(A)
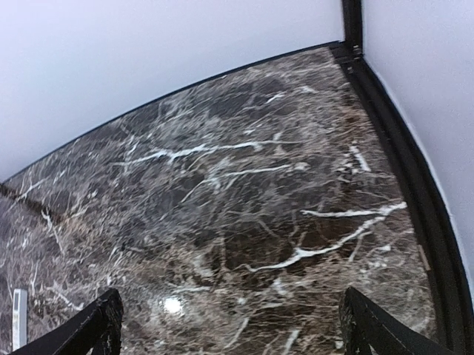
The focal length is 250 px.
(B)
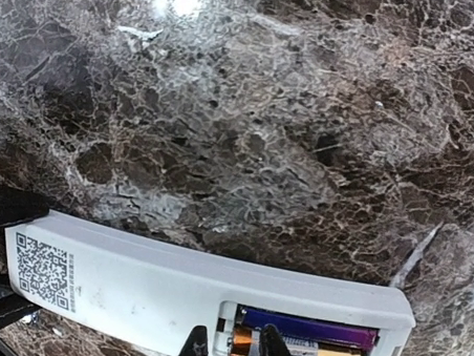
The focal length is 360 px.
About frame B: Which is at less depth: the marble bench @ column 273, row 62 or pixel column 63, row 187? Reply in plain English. The marble bench @ column 273, row 62, by the look of it.
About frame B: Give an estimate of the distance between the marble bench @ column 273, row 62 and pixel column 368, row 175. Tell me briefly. About 1.9 in apart.
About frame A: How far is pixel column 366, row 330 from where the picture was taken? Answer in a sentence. That's 2.7 in.
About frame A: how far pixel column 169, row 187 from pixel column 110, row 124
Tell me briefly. About 10.2 in, straight-line.
